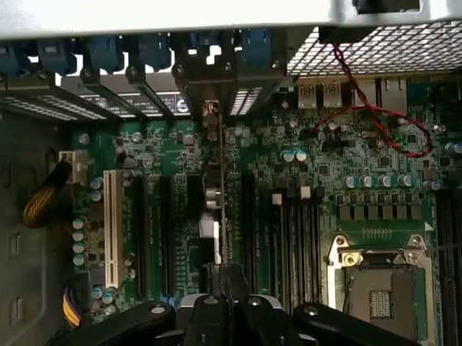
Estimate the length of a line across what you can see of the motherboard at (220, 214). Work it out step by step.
Real size ≈ 28.4 cm
Opposite edges: (74, 214), (450, 214)
Size in the image = 450 - 74 = 376 px
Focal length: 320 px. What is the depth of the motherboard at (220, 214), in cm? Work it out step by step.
Distance from the camera = focal length × real size / size in the image = 320 × 28.4 / 376 = 24.2 cm
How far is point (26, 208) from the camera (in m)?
0.182
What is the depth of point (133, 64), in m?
0.141
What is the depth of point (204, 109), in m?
0.208
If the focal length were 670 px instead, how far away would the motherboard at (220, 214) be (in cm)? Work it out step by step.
Distance from the camera = focal length × real size / size in the image = 670 × 28.4 / 376 = 50.6 cm
